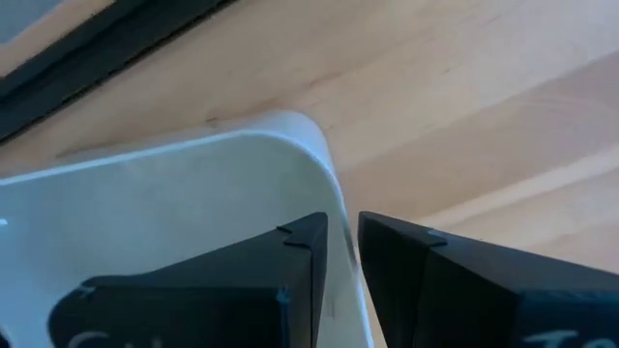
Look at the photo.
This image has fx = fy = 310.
- distance camera to the spot at pixel (559, 246): 178mm
- the spot at pixel (460, 211) observed depth: 174mm
- depth to the spot at pixel (371, 136): 162mm
- the spot at pixel (23, 166) z-depth: 179mm
